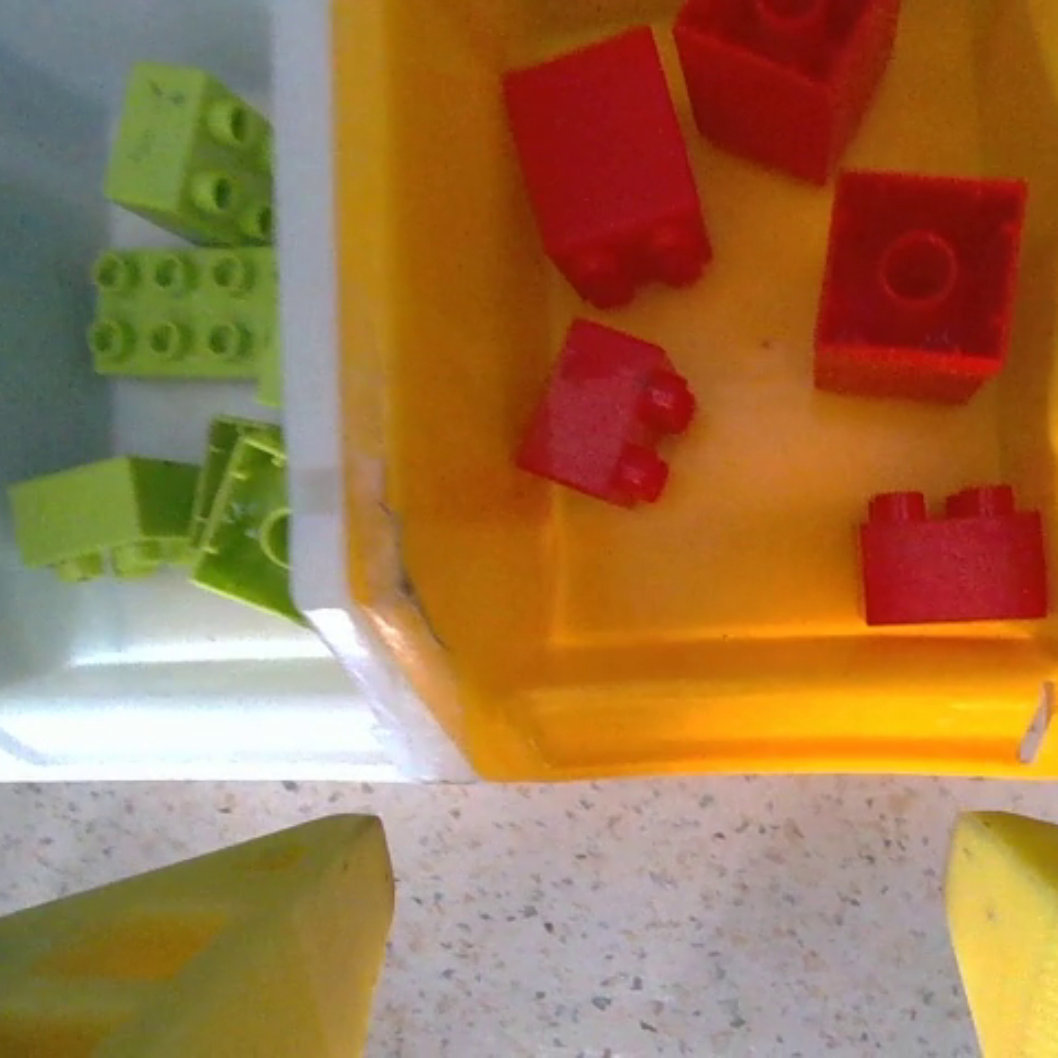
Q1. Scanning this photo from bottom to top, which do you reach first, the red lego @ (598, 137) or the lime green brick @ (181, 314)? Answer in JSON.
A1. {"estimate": "the lime green brick"}

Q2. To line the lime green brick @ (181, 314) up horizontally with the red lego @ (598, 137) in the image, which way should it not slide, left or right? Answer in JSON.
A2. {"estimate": "left"}

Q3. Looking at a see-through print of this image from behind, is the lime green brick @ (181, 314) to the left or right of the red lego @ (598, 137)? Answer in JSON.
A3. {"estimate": "right"}

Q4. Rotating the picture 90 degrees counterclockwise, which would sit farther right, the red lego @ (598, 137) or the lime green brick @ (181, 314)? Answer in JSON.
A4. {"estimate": "the lime green brick"}

